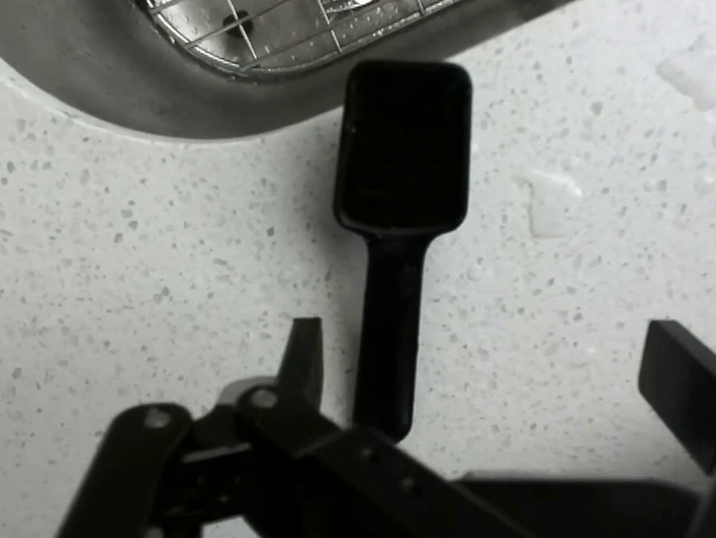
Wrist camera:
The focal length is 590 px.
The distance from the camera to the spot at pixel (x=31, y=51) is 25.3 cm.
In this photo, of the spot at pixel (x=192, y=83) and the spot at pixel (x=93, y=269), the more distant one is the spot at pixel (x=192, y=83).
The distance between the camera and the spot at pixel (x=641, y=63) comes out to 21.0 cm.
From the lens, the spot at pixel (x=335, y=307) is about 23.0 cm away.
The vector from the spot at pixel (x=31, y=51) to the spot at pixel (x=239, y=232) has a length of 12.7 cm.
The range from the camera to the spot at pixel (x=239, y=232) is 21.8 cm.
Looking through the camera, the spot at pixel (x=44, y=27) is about 28.4 cm away.
